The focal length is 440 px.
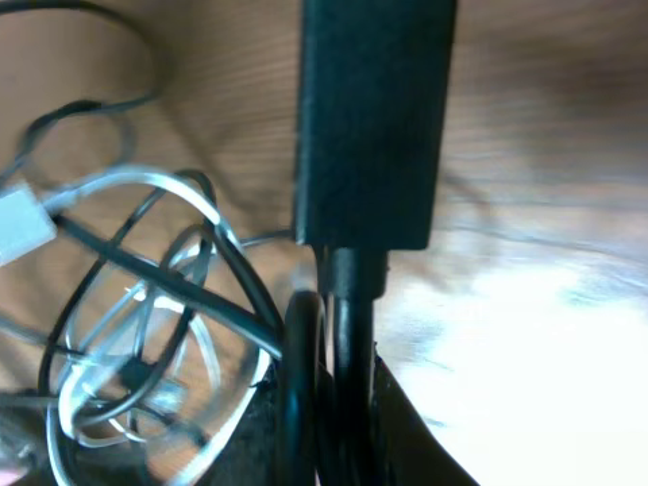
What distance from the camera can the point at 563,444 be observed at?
0.168 meters

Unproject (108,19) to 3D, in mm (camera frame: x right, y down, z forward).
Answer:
(-132, -137, 263)

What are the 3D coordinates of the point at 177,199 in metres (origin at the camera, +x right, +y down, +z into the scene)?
(-0.088, -0.026, 0.260)

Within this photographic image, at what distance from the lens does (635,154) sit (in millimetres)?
138

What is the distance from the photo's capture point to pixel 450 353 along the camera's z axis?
18.6 centimetres

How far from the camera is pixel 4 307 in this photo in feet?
1.486

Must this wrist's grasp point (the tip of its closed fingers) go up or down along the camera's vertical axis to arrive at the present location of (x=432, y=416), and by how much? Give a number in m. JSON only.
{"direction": "down", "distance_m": 0.043}

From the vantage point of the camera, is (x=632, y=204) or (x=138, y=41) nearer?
(x=632, y=204)

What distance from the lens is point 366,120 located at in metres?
0.060

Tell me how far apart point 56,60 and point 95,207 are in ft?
0.352

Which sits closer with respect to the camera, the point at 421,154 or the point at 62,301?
the point at 421,154

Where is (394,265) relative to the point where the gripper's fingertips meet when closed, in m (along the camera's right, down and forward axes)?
(0.033, -0.025, 0.097)

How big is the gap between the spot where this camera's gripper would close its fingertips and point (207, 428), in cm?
22.9

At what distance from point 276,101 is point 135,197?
0.131 metres

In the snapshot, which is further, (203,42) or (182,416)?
(182,416)

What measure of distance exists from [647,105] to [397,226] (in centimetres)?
11.8

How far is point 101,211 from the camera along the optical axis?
1.017 ft

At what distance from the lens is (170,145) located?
256 millimetres

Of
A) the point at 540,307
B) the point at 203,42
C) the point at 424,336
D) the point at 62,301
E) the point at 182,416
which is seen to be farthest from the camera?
the point at 62,301

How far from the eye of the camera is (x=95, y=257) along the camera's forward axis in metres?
0.327

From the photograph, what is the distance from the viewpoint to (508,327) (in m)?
0.171

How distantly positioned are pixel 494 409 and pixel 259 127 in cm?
16.6

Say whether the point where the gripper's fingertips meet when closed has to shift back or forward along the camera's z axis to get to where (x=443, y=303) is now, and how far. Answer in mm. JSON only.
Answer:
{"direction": "forward", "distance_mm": 88}

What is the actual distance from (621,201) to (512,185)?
0.033 m

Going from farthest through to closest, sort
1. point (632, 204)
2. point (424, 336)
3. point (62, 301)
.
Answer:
point (62, 301) → point (424, 336) → point (632, 204)

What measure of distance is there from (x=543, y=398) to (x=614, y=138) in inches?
3.85

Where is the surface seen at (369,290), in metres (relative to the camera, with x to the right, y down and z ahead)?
(0.007, 0.007, 0.068)
